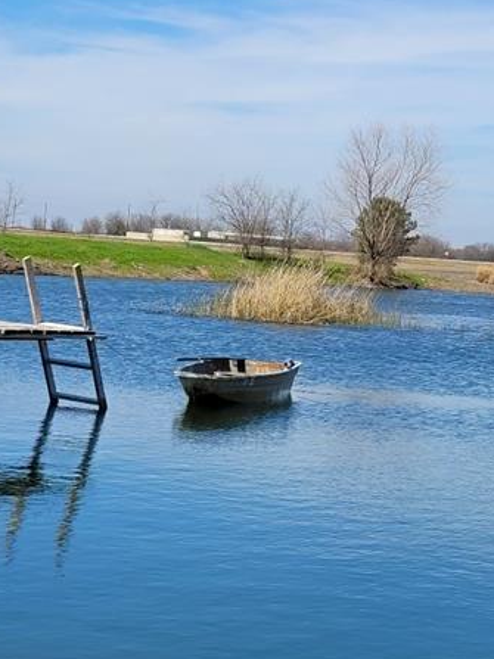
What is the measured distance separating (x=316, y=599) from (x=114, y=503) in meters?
4.71

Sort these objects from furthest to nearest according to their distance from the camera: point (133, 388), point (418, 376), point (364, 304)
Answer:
point (364, 304)
point (418, 376)
point (133, 388)

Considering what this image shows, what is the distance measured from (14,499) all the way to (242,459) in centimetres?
497

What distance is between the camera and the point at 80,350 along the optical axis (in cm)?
3808

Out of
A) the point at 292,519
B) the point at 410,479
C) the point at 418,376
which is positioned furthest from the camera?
the point at 418,376

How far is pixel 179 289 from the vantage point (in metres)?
72.4

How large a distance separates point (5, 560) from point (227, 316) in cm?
3498

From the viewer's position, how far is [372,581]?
13.8 metres

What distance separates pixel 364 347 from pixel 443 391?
33.4ft

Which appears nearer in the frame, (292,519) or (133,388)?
(292,519)

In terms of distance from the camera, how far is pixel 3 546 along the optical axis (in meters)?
14.4

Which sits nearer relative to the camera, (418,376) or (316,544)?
(316,544)

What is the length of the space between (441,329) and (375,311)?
9.46 ft

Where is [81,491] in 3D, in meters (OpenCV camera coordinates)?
(-2.13, 2.09, 17.74)

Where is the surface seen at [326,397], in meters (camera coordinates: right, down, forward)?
(1.73, 1.47, 29.97)

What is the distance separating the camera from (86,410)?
25450mm

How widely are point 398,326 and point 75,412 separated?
28395 millimetres

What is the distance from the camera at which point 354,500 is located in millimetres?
18103

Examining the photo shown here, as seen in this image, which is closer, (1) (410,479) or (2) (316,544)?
(2) (316,544)

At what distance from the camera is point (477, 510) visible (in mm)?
17933

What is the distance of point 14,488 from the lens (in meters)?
17.7

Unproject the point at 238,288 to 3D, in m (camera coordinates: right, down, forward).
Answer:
(-0.30, -1.38, 46.46)

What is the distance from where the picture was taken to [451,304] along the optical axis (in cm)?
7509
